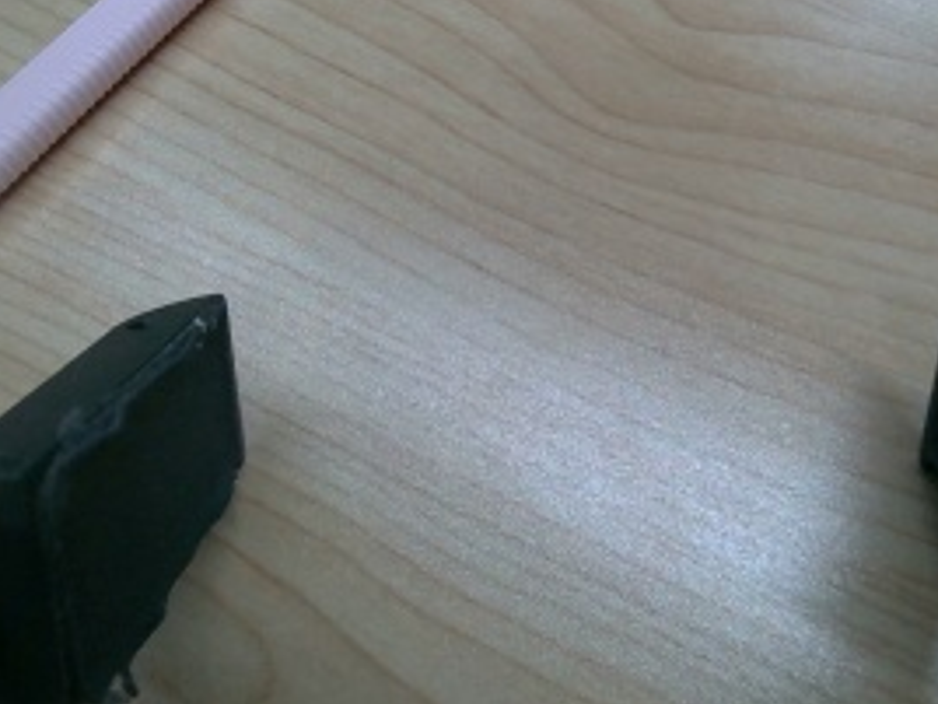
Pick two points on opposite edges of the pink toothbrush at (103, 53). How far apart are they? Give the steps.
Real size ≈ 1.2 cm
Opposite edges: (75, 23), (125, 76)
Size in pixels = √((125 − 75)² + (76 − 23)²) = 73 px
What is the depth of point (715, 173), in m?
0.120
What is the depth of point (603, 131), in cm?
12.4
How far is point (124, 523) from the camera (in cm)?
6.6
